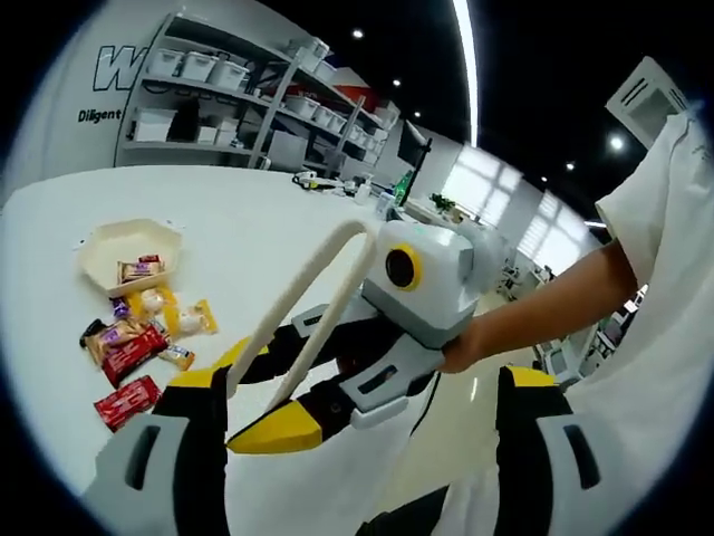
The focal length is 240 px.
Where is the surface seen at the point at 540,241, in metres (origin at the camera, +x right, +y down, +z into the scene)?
(4.356, -0.641, 4.511)

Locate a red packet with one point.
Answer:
[126, 402]

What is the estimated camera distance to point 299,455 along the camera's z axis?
0.573 feet

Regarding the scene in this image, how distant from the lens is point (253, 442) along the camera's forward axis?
0.260 feet

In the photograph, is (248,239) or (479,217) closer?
(248,239)

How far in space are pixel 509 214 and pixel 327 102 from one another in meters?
4.612

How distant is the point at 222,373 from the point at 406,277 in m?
0.112

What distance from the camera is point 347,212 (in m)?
1.085

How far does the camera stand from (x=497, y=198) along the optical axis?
15.678 ft

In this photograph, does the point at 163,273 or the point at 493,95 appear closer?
the point at 163,273

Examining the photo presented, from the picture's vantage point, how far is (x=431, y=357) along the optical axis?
132mm

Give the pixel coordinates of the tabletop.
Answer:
[257, 212]

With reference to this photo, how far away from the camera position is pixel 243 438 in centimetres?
8.0

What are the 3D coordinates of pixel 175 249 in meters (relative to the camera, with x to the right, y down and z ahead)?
(-0.318, -0.032, 0.311)

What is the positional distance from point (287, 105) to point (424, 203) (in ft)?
8.490

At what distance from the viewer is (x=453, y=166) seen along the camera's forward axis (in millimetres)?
4990

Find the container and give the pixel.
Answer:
(100, 240)

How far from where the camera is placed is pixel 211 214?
20.12 inches

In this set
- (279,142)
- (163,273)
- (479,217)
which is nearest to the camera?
(163,273)

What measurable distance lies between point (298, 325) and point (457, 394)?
178.4 cm
